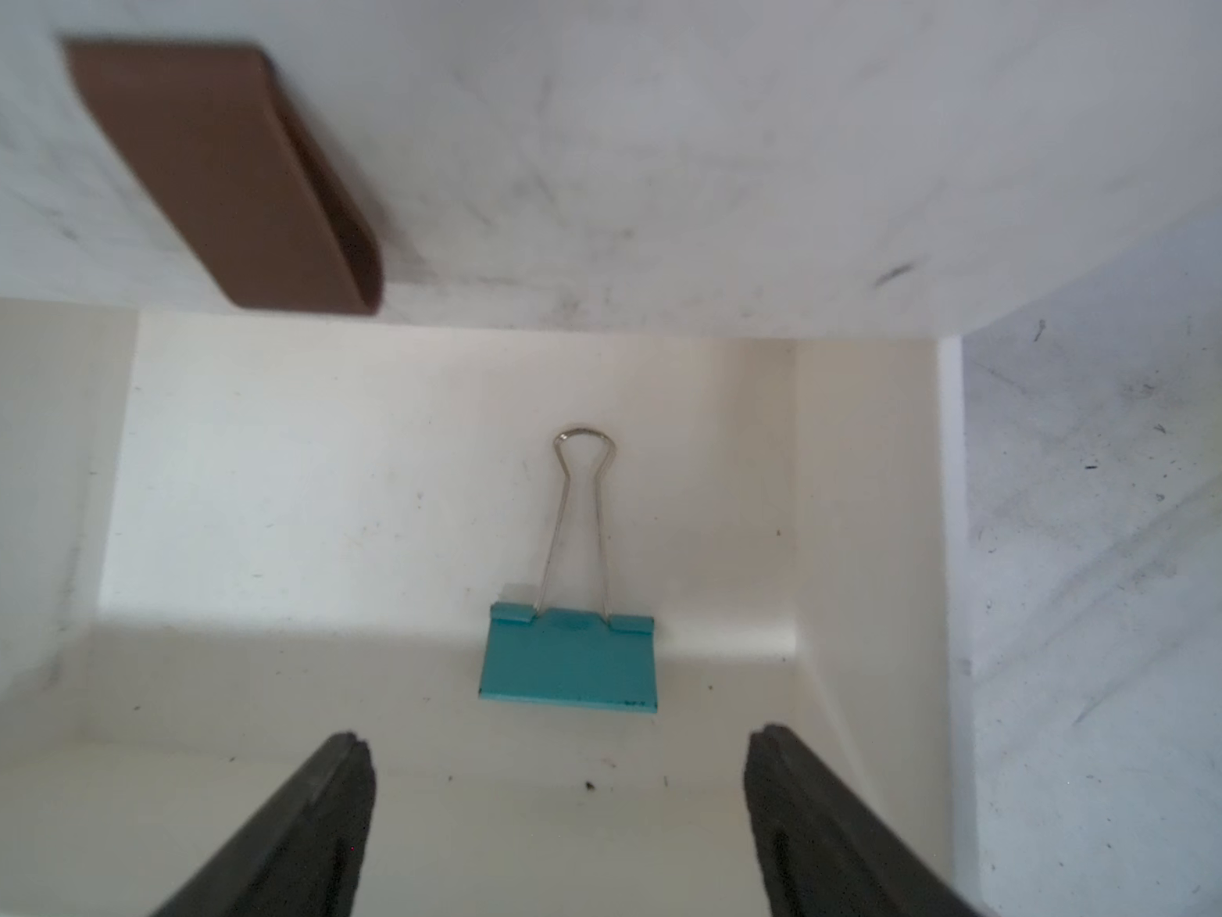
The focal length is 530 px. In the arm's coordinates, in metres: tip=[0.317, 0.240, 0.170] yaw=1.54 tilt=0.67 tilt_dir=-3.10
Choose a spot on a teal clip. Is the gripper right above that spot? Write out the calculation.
Teal clip: pixel (568, 661)
Where the gripper would land: (567, 690)
Error right in the image ≈ 0.000 m
Error up in the image ≈ 0.007 m
Image right, in the arm's axes = (cos(yaw), sin(yaw)) = (cos(1.54), sin(1.54)) = (0.031, 1.000)
Image up, in the arm's axes = (-sin(yaw), cos(yaw)) = (-1.000, 0.031)
Move = error right * image right + error up * image up = 0.000 * (0.031, 1.000) + 0.007 * (-1.000, 0.031) = (-0.007, 0.000) m
Goal = tip + move = (0.317, 0.240) + (-0.007, 0.000) = (0.310, 0.240) m
Length of the move = sqrt((-0.007)^2 + 0.000^2) = 0.007 m
Lined up (within 0.02 m)? 0.007 < 0.02, so yes
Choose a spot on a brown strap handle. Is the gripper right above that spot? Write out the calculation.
Brown strap handle: pixel (228, 178)
Where the gripper would land: (567, 690)
Error right in the image ≈ -0.036 m
Error up in the image ≈ 0.072 m
Image right, in the arm's axes = (cos(yaw), sin(yaw)) = (cos(1.54), sin(1.54)) = (0.031, 1.000)
Image up, in the arm's axes = (-sin(yaw), cos(yaw)) = (-1.000, 0.031)
Move = error right * image right + error up * image up = -0.036 * (0.031, 1.000) + 0.072 * (-1.000, 0.031) = (-0.073, -0.034) m
Goal = tip + move = (0.317, 0.240) + (-0.073, -0.034) = (0.244, 0.206) m
Length of the move = sqrt((-0.073)^2 + (-0.034)^2) = 0.081 m
Lined up (within 0.02 m)? 0.081 >= 0.02, so no
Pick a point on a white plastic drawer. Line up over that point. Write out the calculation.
White plastic drawer: pixel (17, 487)
Where the gripper would land: (567, 690)
Error right in the image ≈ -0.153 m
Error up in the image ≈ 0.050 m
Image right, in the arm's axes = (cos(yaw), sin(yaw)) = (cos(1.54), sin(1.54)) = (0.031, 1.000)
Image up, in the arm's axes = (-sin(yaw), cos(yaw)) = (-1.000, 0.031)
Move = error right * image right + error up * image up = -0.153 * (0.031, 1.000) + 0.050 * (-1.000, 0.031) = (-0.055, -0.151) m
Goal = tip + move = (0.317, 0.240) + (-0.055, -0.151) = (0.262, 0.089) m
Length of the move = sqrt((-0.055)^2 + (-0.151)^2) = 0.161 m
Lined up to begin with (within 0.02 m)? 0.161 >= 0.02, so no
